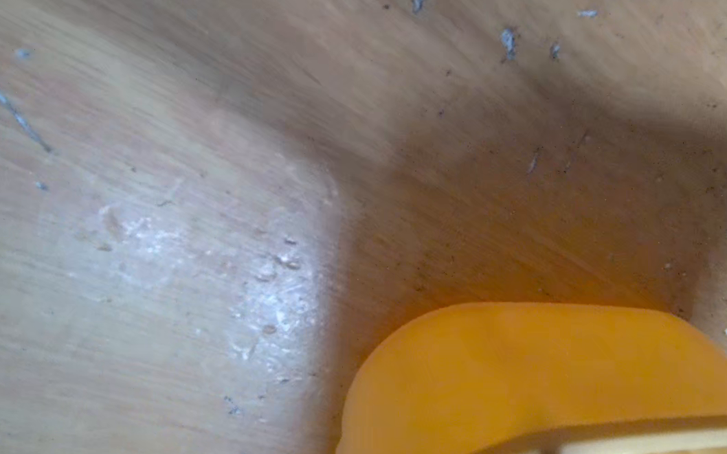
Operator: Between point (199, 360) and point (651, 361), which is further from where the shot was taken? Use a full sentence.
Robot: Comparing point (199, 360) and point (651, 361), the more distant object is point (199, 360).
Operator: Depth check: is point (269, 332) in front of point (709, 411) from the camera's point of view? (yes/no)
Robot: No.
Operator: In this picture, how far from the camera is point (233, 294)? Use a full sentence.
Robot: The camera sees point (233, 294) at a depth of 5.6 inches.
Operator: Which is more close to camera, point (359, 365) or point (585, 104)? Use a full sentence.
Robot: In this photo, of point (359, 365) and point (585, 104), the one closer to the camera is point (585, 104).
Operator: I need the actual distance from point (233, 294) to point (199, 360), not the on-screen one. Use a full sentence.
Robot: The direct distance between point (233, 294) and point (199, 360) works out to 1.0 inches.
